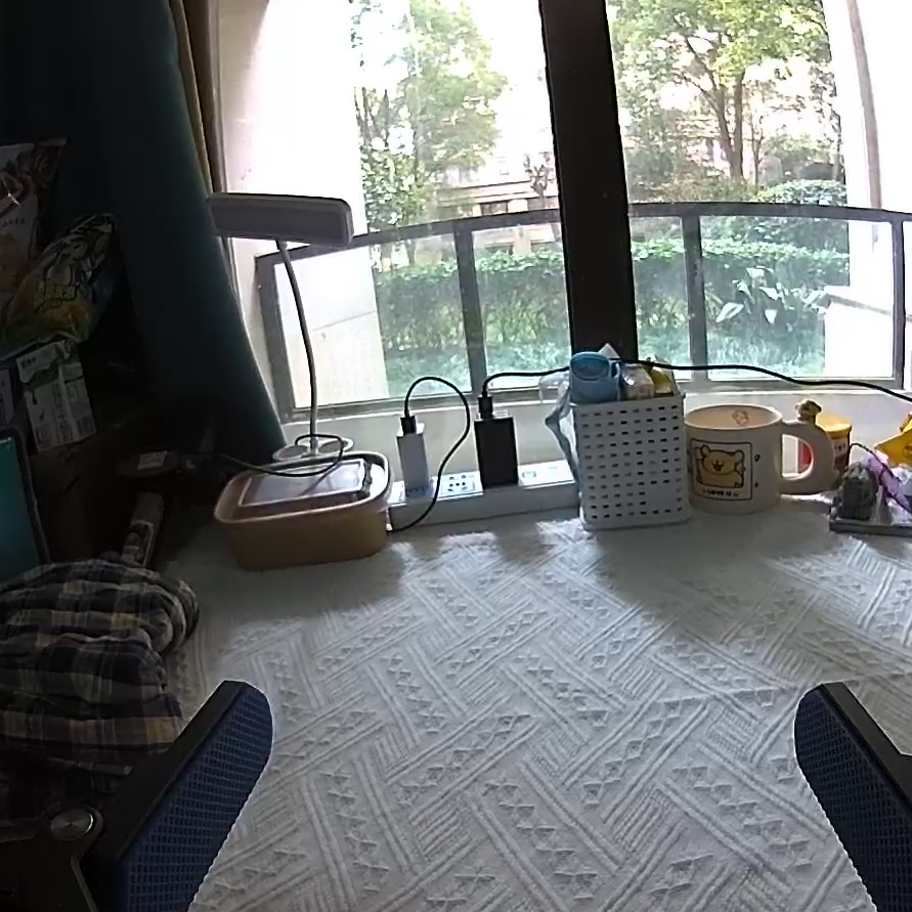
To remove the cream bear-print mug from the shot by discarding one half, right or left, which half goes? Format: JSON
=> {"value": "right"}
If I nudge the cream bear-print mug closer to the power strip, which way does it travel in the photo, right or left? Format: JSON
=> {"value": "left"}
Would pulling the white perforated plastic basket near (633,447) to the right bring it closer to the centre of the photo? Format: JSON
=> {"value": "no"}
